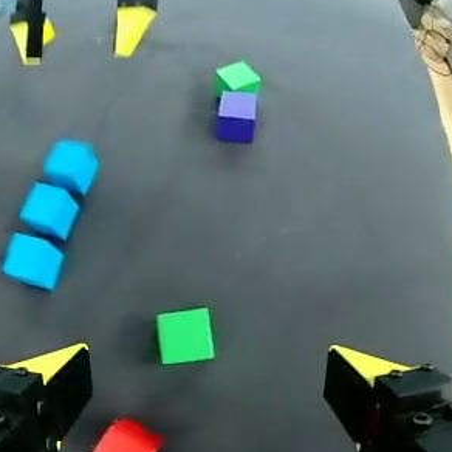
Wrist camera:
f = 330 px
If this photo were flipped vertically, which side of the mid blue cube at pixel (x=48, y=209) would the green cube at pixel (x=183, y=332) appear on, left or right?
right

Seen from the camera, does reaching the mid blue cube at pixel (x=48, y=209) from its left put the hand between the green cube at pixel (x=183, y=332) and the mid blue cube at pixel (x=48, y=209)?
no

